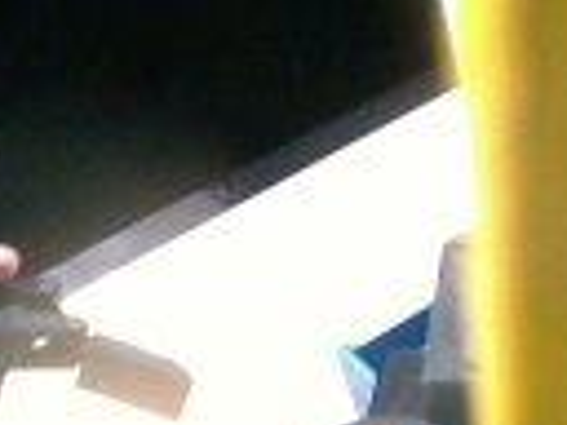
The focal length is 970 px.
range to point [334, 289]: 51.7 cm
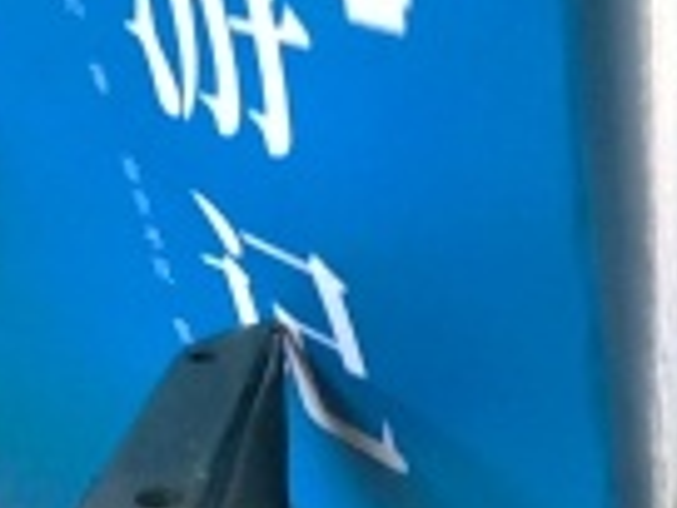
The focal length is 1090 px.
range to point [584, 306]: 7.8 cm
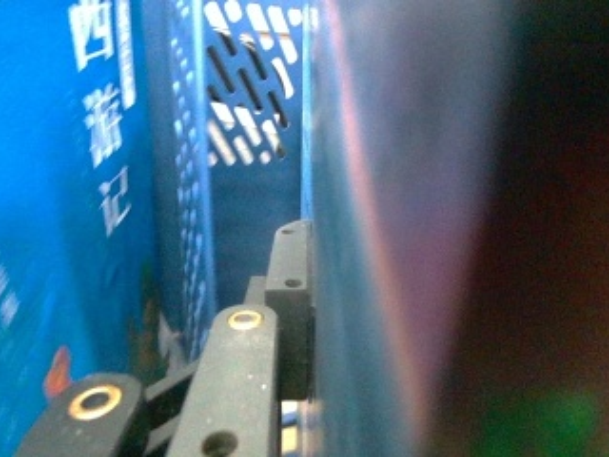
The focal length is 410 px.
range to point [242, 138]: 23.9 cm
